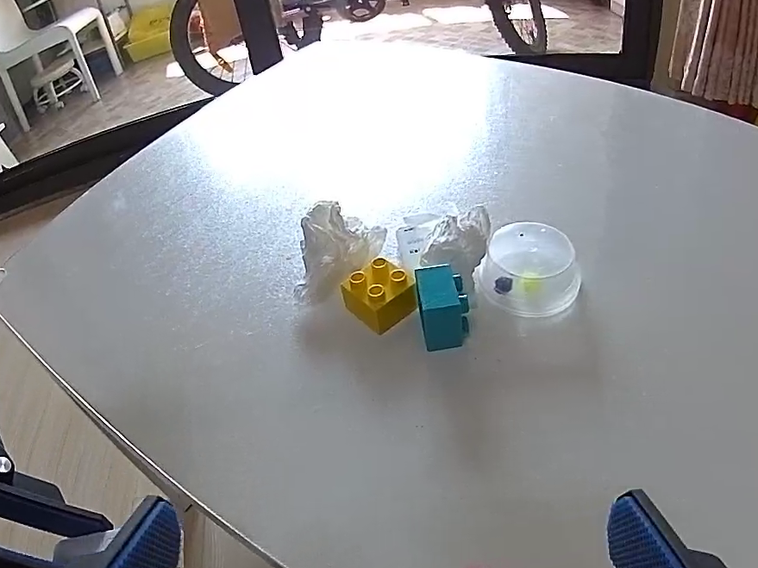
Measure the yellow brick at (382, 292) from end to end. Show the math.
Real size ≈ 3.8 cm
Edges: (353, 313), (409, 273)
Apparent size = √((409 - 353)² + (313 - 273)²) = 69 px
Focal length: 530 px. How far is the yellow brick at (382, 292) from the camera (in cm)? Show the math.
Distance from the camera = focal length × real size / apparent size = 530 × 3.8 / 69 = 29.2 cm
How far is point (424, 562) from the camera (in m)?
0.209
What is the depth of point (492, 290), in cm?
29.4
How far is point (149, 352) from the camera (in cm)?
30.6
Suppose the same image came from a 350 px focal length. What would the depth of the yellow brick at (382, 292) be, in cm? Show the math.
Distance from the camera = focal length × real size / apparent size = 350 × 3.8 / 69 = 19.3 cm
